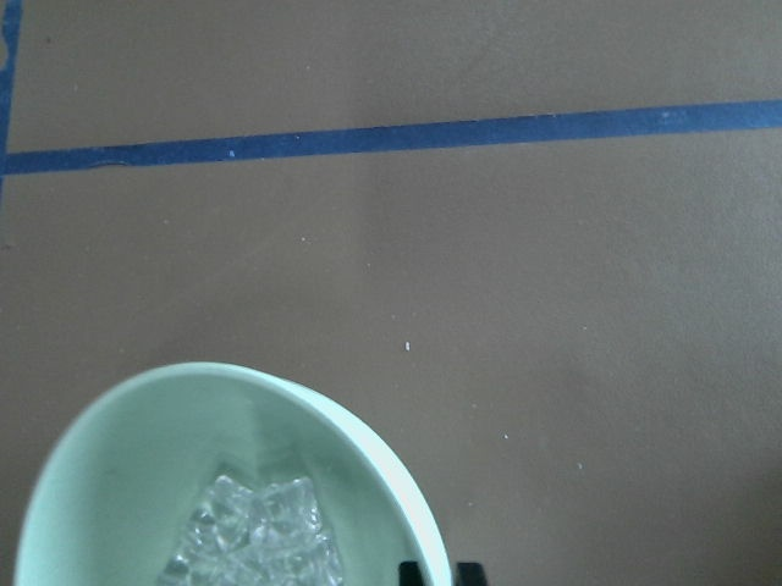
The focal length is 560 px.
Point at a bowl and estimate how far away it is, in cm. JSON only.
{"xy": [122, 463], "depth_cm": 19.6}
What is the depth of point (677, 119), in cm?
20.0
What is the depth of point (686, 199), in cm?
19.6
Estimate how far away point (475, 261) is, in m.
0.21
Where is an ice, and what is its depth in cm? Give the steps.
Position in the image: (257, 537)
Edge pixels: (183, 530), (330, 530)
Apparent size = 330 - 183 = 147 px
Actual size ≈ 5.3 cm
Distance from the camera = focal length · actual size / apparent size = 560 · 5.3 / 147 = 20.2 cm
